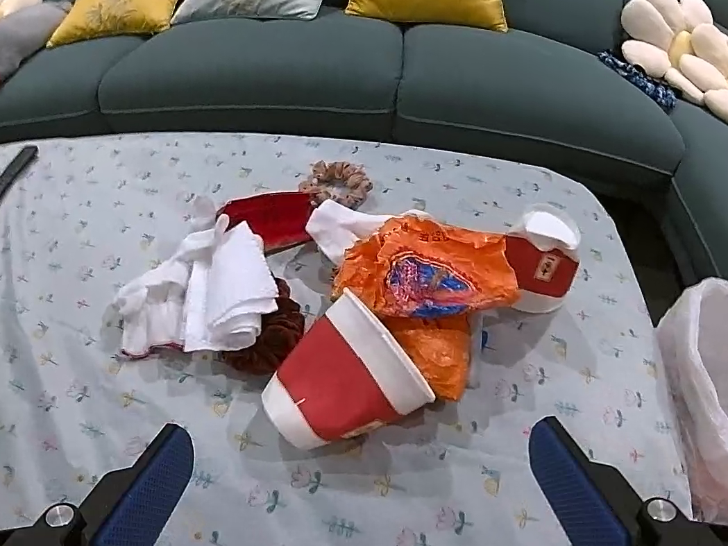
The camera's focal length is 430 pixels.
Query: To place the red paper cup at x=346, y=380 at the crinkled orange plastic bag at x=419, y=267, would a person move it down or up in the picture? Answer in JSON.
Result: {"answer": "up"}
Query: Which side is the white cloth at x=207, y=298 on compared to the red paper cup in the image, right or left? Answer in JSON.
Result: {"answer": "left"}
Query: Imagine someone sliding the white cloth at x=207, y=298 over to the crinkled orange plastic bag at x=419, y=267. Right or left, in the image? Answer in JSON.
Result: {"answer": "right"}
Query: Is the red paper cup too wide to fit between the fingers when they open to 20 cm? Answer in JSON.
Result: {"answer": false}
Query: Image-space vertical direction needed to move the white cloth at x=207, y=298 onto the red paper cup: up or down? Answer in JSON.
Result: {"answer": "down"}
